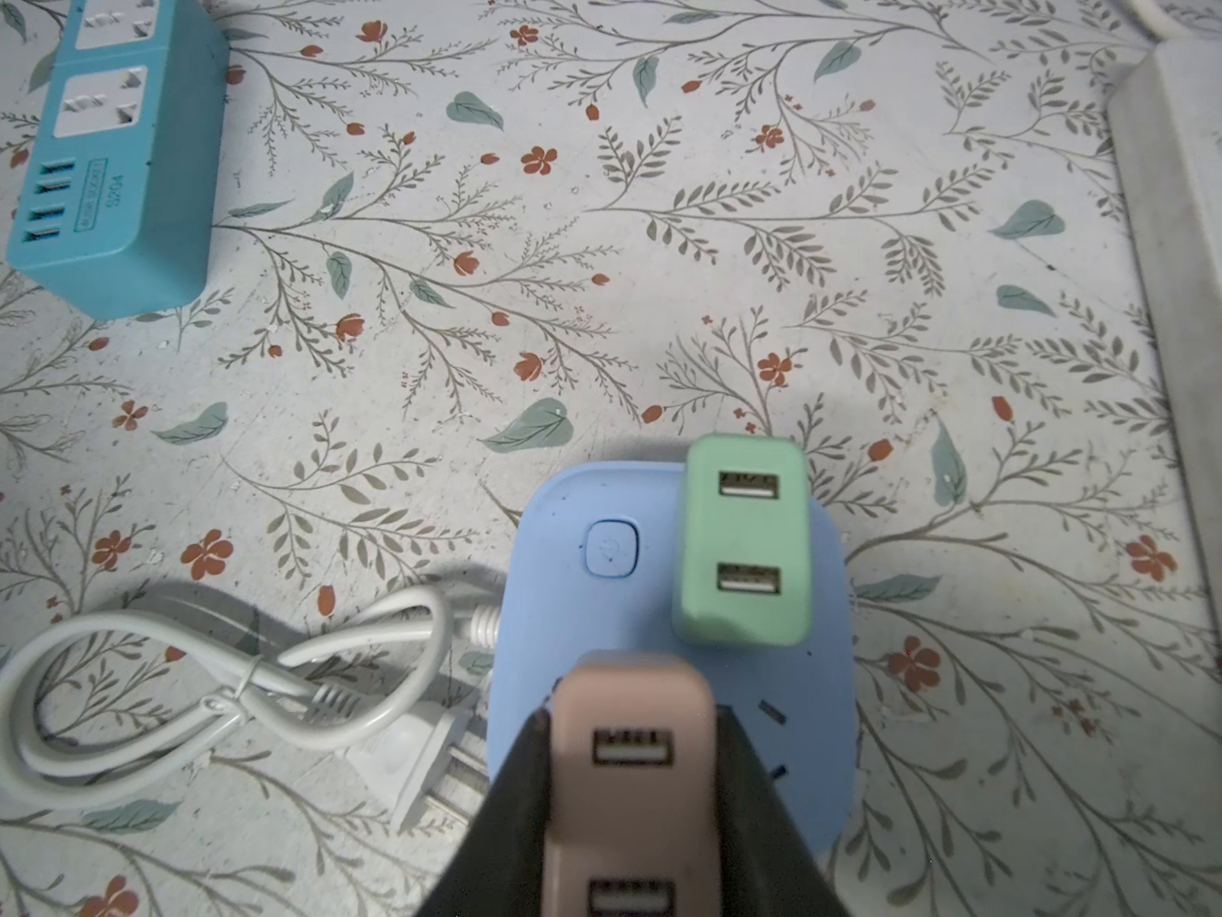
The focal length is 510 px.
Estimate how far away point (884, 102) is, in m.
0.246
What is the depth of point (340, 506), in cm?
18.8
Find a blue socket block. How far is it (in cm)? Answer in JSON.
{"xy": [555, 612], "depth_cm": 14.5}
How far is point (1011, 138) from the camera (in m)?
0.236
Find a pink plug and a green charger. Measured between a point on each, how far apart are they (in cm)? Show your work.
Pink plug: pixel (632, 763), depth ≈ 8.0 cm
Green charger: pixel (742, 539), depth ≈ 10.4 cm
Offset in the image plane ≈ 3.6 cm
Depth offset = 10.4 − 8.0 = 2.4 cm
Distance = √(offset in the image plane² + depth offset²) = √(3.6² + 2.4²) = 4.3 cm
